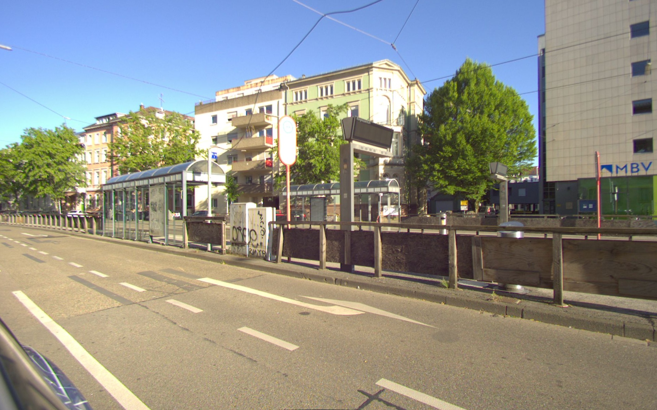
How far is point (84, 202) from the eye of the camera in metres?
62.4

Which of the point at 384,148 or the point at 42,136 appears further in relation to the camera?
the point at 42,136

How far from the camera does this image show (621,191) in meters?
26.7

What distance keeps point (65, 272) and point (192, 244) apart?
513 cm

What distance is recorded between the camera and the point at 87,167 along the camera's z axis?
6075 centimetres

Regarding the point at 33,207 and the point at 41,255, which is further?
the point at 33,207

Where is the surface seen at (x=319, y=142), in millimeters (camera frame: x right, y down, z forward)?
(-428, -5788, 33094)

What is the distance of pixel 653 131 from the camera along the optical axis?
28.8 meters

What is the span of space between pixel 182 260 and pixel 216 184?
4002mm

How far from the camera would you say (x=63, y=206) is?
64.5 meters

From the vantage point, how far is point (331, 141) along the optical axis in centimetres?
3414

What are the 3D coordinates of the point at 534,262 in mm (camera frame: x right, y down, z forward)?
(2985, 809, 4823)

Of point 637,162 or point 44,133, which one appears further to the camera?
point 44,133

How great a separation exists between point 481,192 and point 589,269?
28793mm

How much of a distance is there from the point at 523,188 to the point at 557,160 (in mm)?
34567

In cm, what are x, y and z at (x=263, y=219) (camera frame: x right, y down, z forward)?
(-155, 39, 881)

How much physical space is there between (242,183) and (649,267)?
138 ft

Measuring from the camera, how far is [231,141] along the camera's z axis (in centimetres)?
4475

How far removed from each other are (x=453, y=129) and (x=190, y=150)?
121 ft

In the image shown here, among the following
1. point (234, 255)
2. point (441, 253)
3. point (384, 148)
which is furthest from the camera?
point (234, 255)

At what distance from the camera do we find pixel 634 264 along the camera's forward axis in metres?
4.13

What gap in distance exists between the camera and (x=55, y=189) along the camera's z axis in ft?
181

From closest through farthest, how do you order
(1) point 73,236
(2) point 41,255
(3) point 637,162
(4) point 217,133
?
(2) point 41,255
(1) point 73,236
(3) point 637,162
(4) point 217,133
